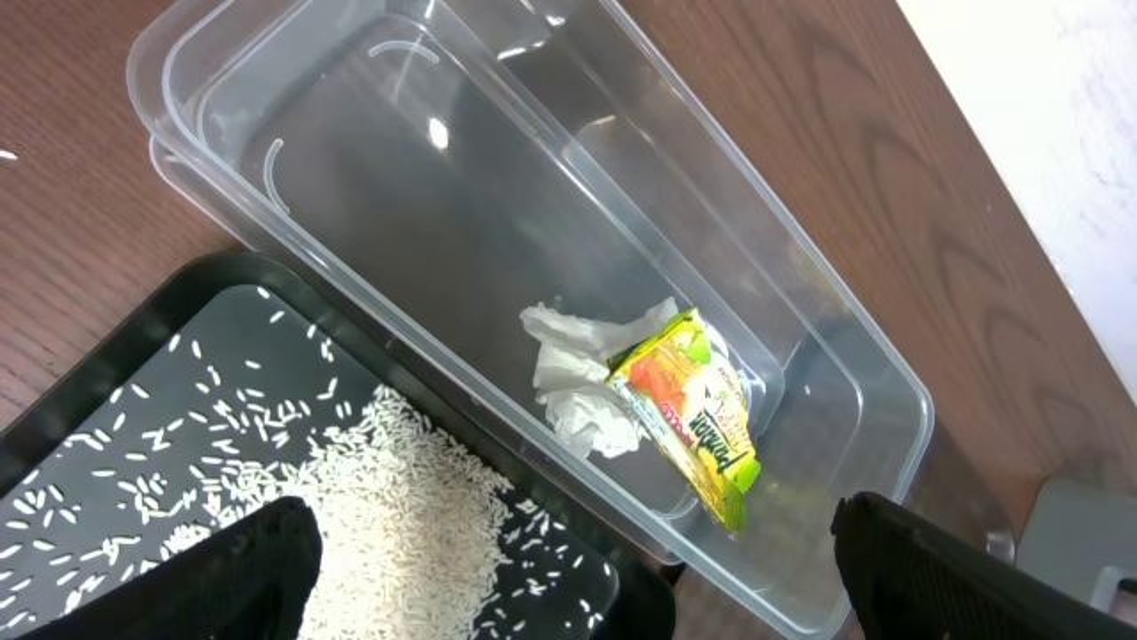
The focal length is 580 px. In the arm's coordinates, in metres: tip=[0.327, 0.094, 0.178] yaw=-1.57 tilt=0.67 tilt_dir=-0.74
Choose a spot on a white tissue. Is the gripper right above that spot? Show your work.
White tissue: pixel (587, 411)
Spot straight below the gripper: (377, 401)
Error right in the image ≈ 0.085 m
Error up in the image ≈ -0.004 m
Image right, in the arm's axes = (cos(yaw), sin(yaw)) = (cos(-1.57), sin(-1.57)) = (0.001, -1.000)
Image up, in the arm's axes = (-sin(yaw), cos(yaw)) = (1.000, 0.001)
Move = error right × image right + error up × image up = 0.085 × (0.001, -1.000) + (-0.004) × (1.000, 0.001) = (-0.004, -0.085) m
New position = tip + move = (0.327, 0.094) + (-0.004, -0.085) = (0.323, 0.009) m
Length of the move = √((-0.004)² + (-0.085)²) = 0.085 m
Lined up (within 0.02 m)? 0.085 ≥ 0.02, so no
